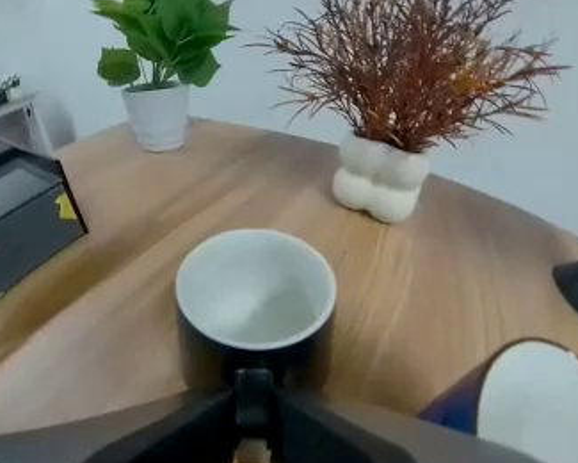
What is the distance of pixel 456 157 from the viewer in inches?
30.86

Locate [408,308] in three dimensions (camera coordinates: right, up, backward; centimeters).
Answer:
(9.5, -6.0, -20.3)

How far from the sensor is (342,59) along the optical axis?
0.230 m

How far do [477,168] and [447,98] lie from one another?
731mm

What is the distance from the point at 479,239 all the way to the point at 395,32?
0.243 metres

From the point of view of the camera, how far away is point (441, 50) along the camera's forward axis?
18.2cm

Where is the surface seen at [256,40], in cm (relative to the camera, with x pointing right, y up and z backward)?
(-9.8, 70.5, -88.2)

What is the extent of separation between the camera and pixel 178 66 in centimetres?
33.4

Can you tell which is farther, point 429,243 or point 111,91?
point 111,91

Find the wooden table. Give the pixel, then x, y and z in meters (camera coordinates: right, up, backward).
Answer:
(80,292), at (-0.165, -0.047, -0.173)

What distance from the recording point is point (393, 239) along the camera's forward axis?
0.899 ft

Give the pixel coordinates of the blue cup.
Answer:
(546, 430)

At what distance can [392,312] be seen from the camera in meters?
0.198

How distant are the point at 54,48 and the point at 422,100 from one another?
2512mm

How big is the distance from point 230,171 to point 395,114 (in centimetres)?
21.7

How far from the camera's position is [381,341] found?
17.7 centimetres

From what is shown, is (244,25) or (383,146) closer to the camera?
(383,146)

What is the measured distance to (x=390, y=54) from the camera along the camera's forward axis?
0.663 ft

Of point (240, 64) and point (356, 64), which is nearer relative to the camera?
point (356, 64)
